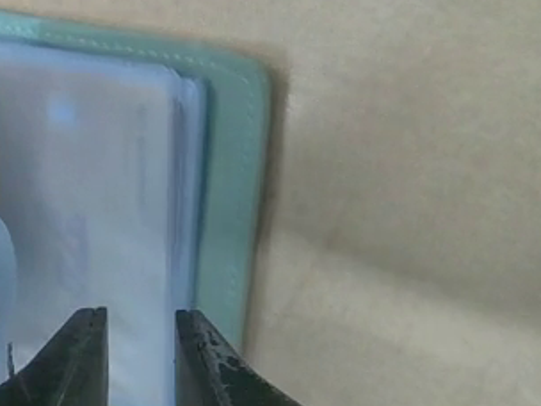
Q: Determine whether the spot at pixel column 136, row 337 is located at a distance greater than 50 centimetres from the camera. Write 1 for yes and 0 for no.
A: 0
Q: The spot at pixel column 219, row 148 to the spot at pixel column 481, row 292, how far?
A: About 6.2 centimetres
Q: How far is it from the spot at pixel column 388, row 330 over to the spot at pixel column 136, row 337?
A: About 6.4 centimetres
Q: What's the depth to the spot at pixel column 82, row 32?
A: About 17.3 centimetres
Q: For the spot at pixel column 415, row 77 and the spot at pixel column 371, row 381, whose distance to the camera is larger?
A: The spot at pixel column 371, row 381
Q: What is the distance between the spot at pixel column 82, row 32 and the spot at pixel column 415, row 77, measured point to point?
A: About 7.4 centimetres
